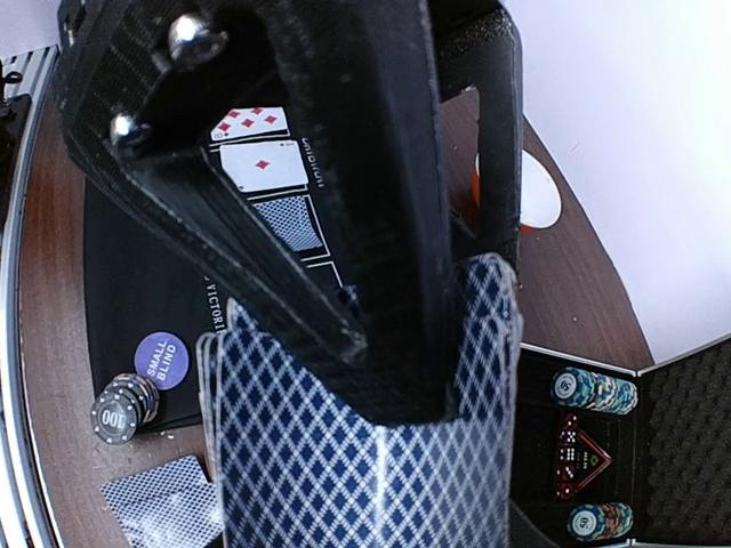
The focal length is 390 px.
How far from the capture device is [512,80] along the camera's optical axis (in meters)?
0.091

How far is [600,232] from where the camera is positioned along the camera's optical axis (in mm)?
507

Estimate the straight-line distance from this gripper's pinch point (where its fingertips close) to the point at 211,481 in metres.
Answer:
0.227

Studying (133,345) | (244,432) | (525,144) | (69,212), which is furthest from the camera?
(525,144)

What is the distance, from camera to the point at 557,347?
0.396 meters

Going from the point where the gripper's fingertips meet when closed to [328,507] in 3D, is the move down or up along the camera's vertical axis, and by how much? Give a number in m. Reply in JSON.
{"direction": "up", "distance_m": 0.017}

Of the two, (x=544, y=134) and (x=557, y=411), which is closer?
(x=557, y=411)

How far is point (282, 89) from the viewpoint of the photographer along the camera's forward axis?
0.289ft

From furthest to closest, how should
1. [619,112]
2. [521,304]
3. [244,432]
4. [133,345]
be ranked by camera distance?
[619,112] → [521,304] → [133,345] → [244,432]

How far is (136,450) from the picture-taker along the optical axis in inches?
9.45

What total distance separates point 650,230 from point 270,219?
0.483 m

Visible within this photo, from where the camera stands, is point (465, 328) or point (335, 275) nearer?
point (465, 328)

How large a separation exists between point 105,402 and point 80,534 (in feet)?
0.400

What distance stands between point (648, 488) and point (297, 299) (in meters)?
0.461

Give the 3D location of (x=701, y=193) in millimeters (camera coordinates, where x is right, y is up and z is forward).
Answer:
(414, 97, 354)

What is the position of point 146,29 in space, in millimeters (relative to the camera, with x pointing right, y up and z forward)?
(-27, 30, 35)

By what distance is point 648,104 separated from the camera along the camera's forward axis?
0.392 m

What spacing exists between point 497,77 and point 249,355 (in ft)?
0.302

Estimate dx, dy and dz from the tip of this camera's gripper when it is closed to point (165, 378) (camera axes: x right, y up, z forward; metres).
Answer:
(-0.162, -0.029, 0.174)

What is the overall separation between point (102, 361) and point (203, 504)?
0.451 feet

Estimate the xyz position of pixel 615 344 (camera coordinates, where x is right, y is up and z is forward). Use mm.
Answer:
(317, -94, 427)

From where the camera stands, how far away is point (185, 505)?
23.2 centimetres

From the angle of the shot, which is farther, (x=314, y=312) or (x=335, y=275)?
(x=335, y=275)

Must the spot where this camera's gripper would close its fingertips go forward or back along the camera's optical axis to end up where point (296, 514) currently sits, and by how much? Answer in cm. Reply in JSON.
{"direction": "back", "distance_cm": 3.9}

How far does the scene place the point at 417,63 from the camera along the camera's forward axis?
0.037 m

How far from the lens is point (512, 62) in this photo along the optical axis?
8.9 cm

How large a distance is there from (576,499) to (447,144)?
17.49 inches
